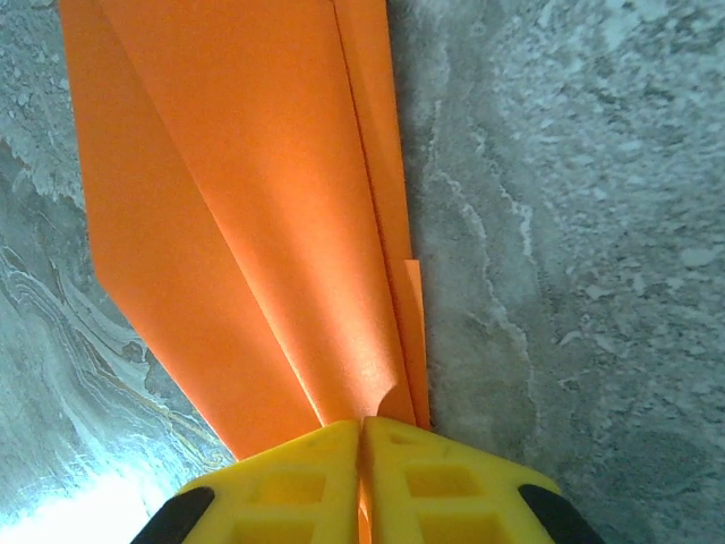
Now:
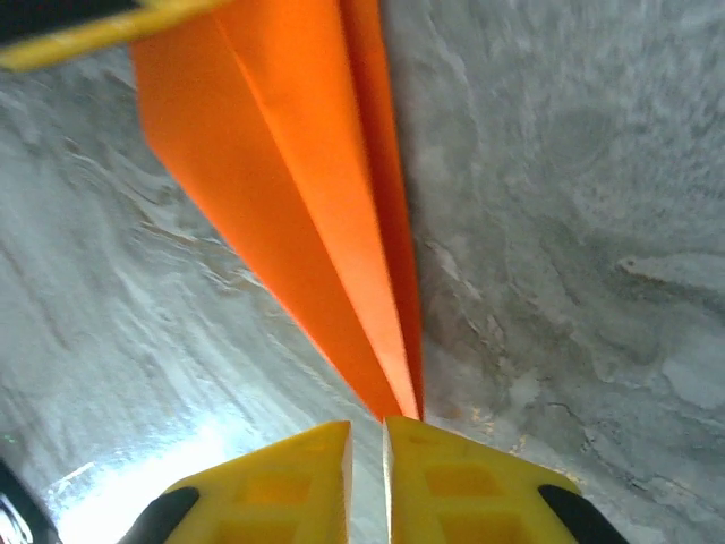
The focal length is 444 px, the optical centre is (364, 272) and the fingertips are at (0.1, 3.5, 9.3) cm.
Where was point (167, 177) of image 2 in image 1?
[132, 331]
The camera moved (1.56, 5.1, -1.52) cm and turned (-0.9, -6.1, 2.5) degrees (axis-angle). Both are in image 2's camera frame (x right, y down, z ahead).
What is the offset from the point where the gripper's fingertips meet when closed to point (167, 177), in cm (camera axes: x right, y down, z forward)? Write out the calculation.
In image 1: (132, 331)
Lens distortion: small
Corrected for the turn = (132, 331) rotated by (0.9, 6.1, -2.5) degrees = (192, 330)
Disparity in y = 330 - 177 = 153 px
Pixels from centre = 330 - 272 = 58 px
Depth = (focal length * move down - pixels from centre * move ahead) / disparity = (444 * 5.1 - 58 * (-1.52)) / 153 = (2264.4 - (-88.16)) / 153 = 2352.56 / 153 = 15.4 cm
Right of the camera = (x - centre x) * depth / focal length = (167 - 364) * 15.4 / 444 = -6.8 cm
Down from the camera = (y - centre y) * depth / focal length = (177 - 272) * 15.4 / 444 = -3.3 cm
From the fingertips = (right, down, depth) - fingertips = (-6.8, -3.3, 15.4) - (0.1, 3.5, 9.3) = (-6.9, -6.8, 6.1) cm
Would closing now pinch that exact spot? no
